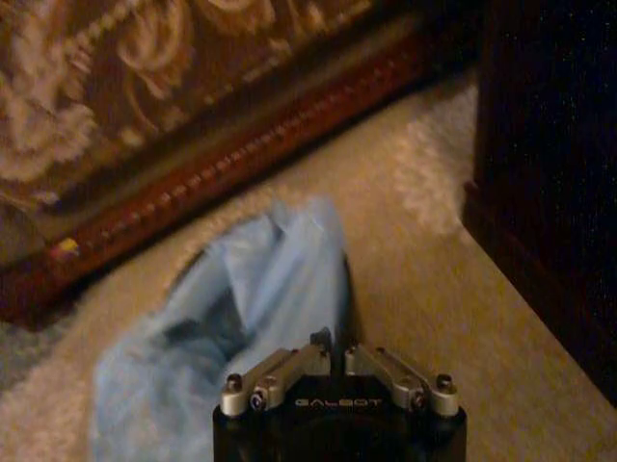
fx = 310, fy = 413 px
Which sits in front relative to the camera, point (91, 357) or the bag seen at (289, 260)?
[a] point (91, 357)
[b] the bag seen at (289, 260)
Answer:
b
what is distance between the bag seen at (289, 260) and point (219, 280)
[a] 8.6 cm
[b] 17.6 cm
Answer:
a
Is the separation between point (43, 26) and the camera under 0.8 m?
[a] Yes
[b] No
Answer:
a
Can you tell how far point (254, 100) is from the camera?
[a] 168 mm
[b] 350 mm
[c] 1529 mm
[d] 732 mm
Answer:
d
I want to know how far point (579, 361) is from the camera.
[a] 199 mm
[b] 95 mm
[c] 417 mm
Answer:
c
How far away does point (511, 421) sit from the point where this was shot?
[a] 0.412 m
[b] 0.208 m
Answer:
a
